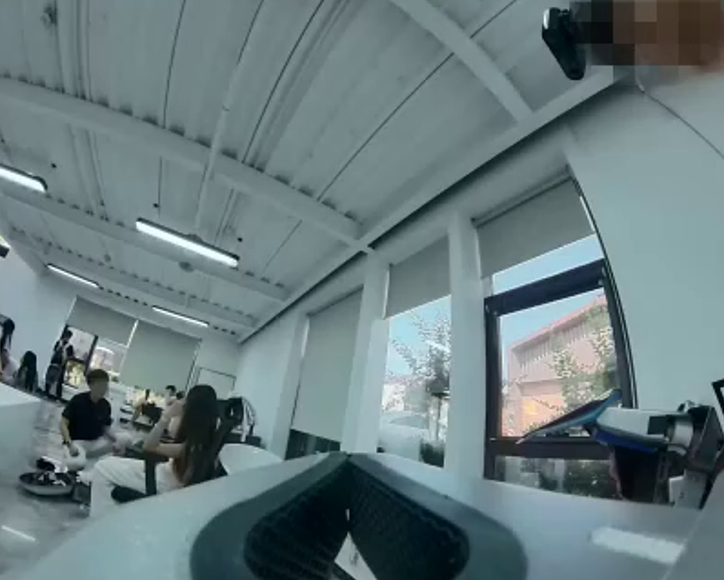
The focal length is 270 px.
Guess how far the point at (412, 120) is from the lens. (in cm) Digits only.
169.7

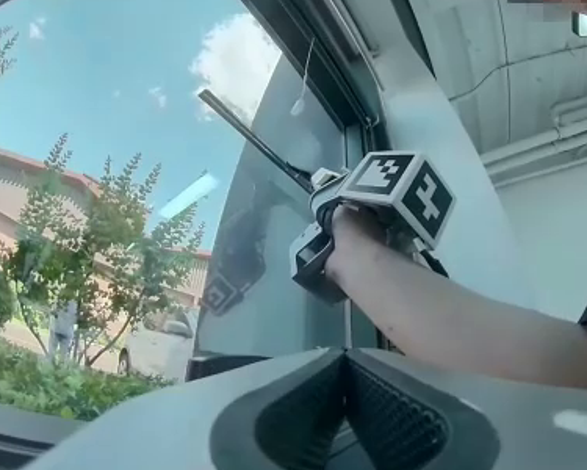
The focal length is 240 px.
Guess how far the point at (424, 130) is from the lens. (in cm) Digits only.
60.8

